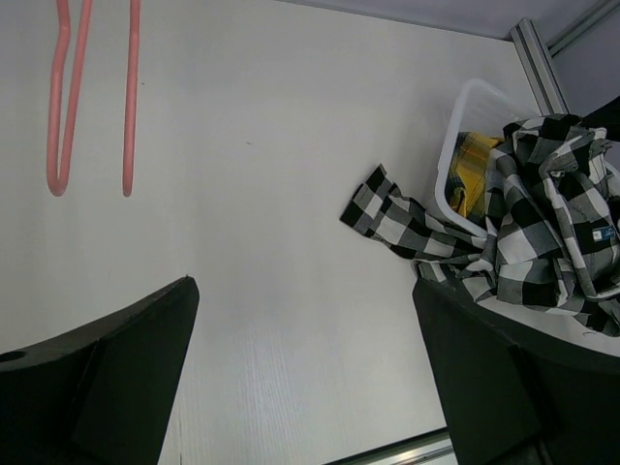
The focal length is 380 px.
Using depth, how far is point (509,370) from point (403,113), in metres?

0.636 m

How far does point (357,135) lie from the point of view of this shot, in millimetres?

608 mm

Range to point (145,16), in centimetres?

54.0 cm

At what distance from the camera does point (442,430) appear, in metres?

0.516 m

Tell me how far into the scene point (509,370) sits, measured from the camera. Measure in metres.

0.080 m

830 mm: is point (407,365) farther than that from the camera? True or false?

False

